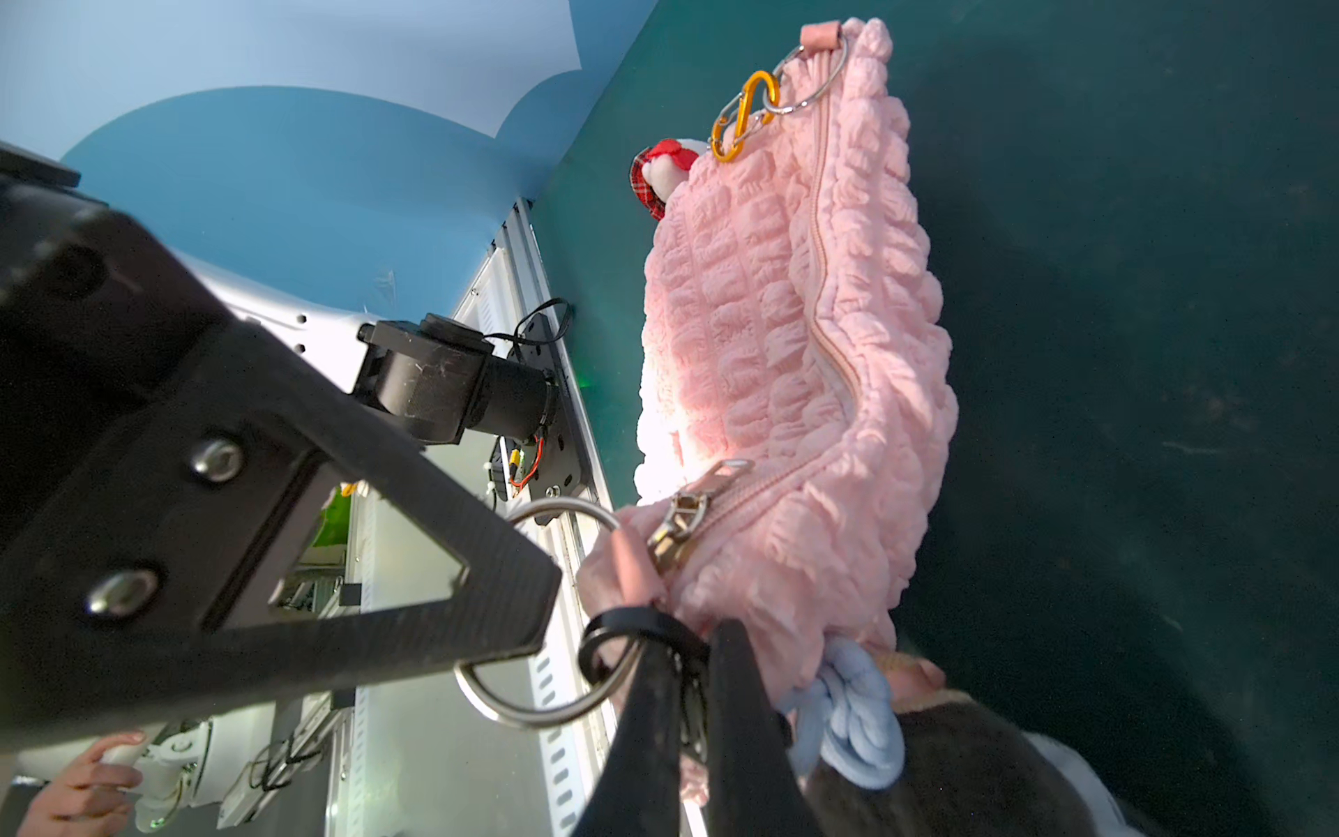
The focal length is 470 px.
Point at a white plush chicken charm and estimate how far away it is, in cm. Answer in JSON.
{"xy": [662, 164], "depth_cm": 30.0}
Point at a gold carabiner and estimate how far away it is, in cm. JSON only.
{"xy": [741, 120], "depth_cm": 24.0}
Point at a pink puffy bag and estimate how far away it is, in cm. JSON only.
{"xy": [783, 553], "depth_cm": 9.8}
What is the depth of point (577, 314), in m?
0.45
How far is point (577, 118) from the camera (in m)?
0.57
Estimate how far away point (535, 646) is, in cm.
8.8
